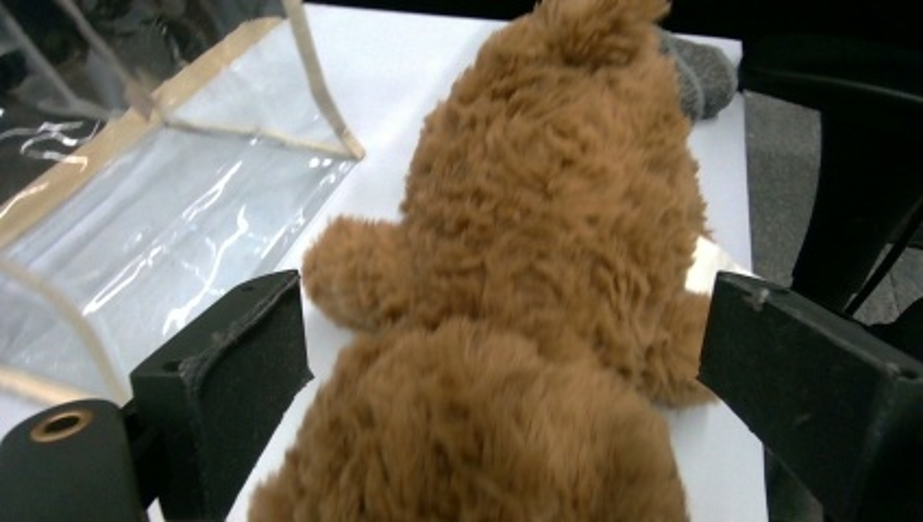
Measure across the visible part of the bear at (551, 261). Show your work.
Real size ≈ 16.7 cm
Edge pixels: (303, 261), (693, 261)
Apparent size = 693 - 303 = 390 px
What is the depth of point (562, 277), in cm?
14.4
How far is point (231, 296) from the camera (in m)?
0.085
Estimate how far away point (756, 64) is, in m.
0.392
